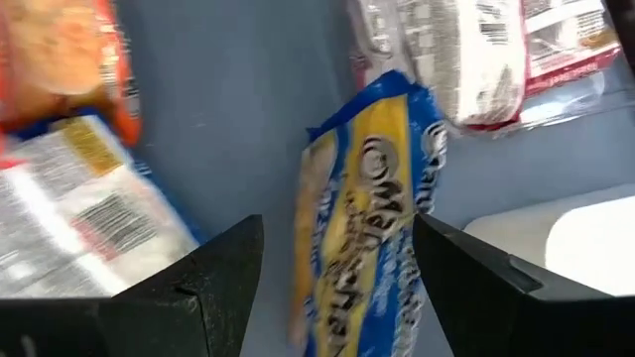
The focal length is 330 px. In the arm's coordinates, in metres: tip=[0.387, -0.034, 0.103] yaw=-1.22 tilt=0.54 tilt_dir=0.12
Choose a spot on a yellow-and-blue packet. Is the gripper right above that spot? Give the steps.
Yellow-and-blue packet: pixel (367, 238)
Going straight down, the gripper lands at: (324, 232)
Offset right in the picture ≈ 0.013 m
Offset up in the picture ≈ -0.002 m
Picture right, in the arm's axes = (cos(yaw), sin(yaw)) = (cos(-1.22), sin(-1.22)) = (0.344, -0.939)
Picture up, in the arm's axes = (-sin(yaw), cos(yaw)) = (0.939, 0.344)
Move = offset right × picture right + offset up × picture up = 0.013 × (0.344, -0.939) + (-0.002) × (0.939, 0.344) = (0.003, -0.013) m
Target = tip + move = (0.387, -0.034) + (0.003, -0.013) = (0.390, -0.047) m
Distance to move = √(0.003² + (-0.013)²) = 0.013 m
Lined up (within 0.02 m)? 0.013 < 0.02, so yes
